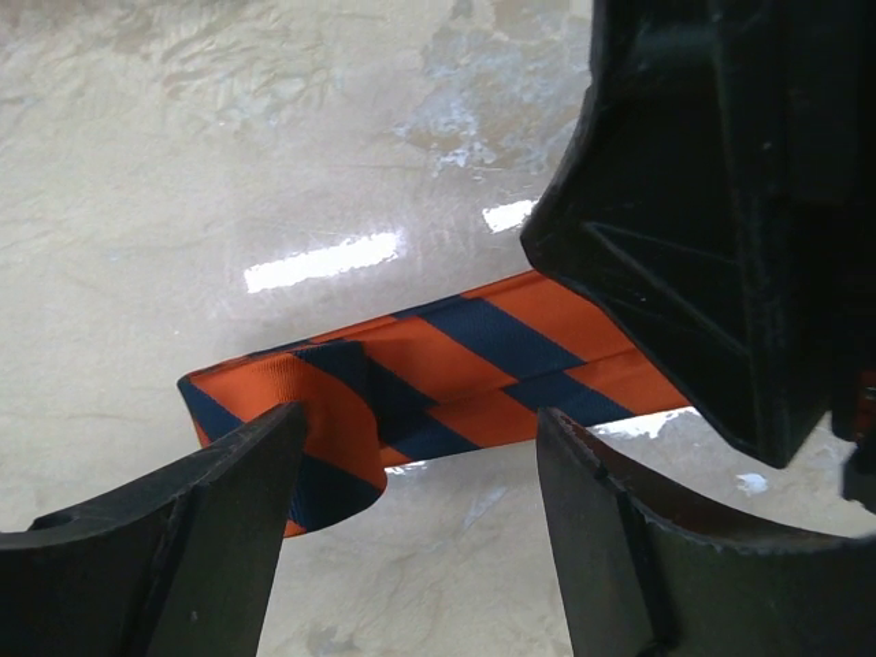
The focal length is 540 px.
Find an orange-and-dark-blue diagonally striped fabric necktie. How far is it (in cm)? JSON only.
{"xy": [445, 377], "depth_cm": 20.0}
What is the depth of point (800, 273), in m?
0.06
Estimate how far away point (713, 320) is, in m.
0.08
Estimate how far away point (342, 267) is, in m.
0.21
